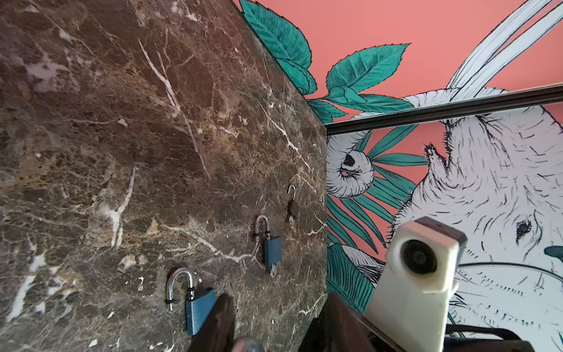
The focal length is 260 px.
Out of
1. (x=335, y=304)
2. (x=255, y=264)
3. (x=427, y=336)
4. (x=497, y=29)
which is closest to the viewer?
(x=335, y=304)

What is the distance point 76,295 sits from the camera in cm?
20.5

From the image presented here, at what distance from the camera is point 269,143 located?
0.495 meters

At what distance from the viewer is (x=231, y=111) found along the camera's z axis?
1.294ft

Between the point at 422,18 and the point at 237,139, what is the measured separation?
1.378 feet

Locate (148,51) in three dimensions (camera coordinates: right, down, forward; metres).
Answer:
(-0.144, -0.126, 0.269)

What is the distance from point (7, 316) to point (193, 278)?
16.1 centimetres

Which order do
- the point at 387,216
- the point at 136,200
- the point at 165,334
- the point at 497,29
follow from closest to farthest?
the point at 136,200 → the point at 165,334 → the point at 497,29 → the point at 387,216

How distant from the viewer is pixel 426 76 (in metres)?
0.644

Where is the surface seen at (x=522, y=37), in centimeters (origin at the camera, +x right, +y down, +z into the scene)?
(50.1, -26.9, 51.9)

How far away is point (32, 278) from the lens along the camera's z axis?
182 millimetres

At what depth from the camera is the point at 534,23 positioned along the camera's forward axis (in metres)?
0.487

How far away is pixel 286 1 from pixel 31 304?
0.501m

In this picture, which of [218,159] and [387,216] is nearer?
[218,159]

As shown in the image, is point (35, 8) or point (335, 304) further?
point (35, 8)

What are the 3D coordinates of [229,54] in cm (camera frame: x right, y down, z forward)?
(-8.2, -18.1, 39.6)

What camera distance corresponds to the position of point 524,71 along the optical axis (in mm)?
611

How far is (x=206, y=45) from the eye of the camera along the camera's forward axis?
0.350 metres

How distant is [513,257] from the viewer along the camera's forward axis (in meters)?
0.637

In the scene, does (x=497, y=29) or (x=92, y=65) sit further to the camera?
(x=497, y=29)

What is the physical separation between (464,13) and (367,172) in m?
0.467

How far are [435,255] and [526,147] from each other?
2.496 feet

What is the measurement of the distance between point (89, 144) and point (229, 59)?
0.808 feet
